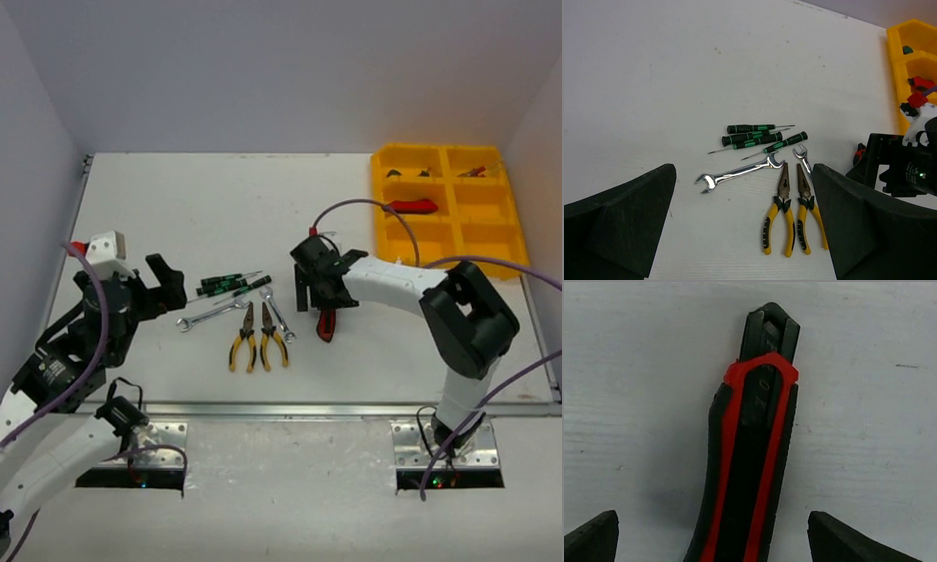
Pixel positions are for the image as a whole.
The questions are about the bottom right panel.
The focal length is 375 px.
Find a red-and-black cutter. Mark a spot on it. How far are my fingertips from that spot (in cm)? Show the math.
Where the fingertips would meet: at (711, 522), depth ≈ 14.9 cm
Red-and-black cutter: at (744, 509), depth ≈ 15.4 cm
Ahead = object depth - fingertip depth = 15.4 - 14.9 = 0.5 cm
Right of the fingertips ≈ 1.4 cm
Down from the fingertips ≈ -0.5 cm
Distance = sqrt(ahead^2 + right^2 + down^2) = sqrt(0.5^2 + 1.4^2 + (-0.5)^2) = 1.6 cm
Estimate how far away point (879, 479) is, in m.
0.169
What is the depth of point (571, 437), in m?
0.157
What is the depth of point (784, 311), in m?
0.142
